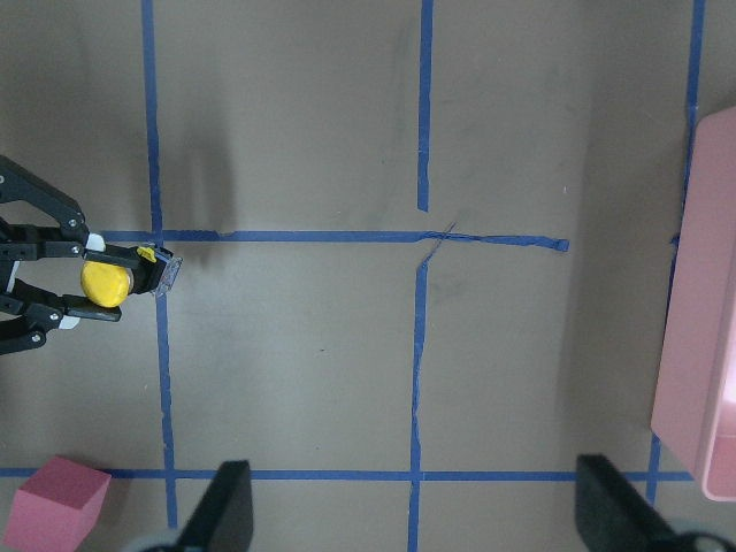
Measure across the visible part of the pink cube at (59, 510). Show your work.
Real span ≈ 7.3 cm
Edges: (15, 496), (94, 522)
Apparent span = √((94 − 15)² + (522 − 496)²) = 83 px
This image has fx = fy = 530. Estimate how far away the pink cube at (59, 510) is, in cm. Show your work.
Distance = focal length × real span ÷ apparent span = 530 × 7.3 ÷ 83 = 46.6 cm
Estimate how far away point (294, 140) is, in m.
0.471
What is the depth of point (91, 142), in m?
0.471
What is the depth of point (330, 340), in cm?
50.1
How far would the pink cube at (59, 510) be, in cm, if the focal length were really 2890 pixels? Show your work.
Distance = focal length × real span ÷ apparent span = 2890 × 7.3 ÷ 83 = 254.2 cm
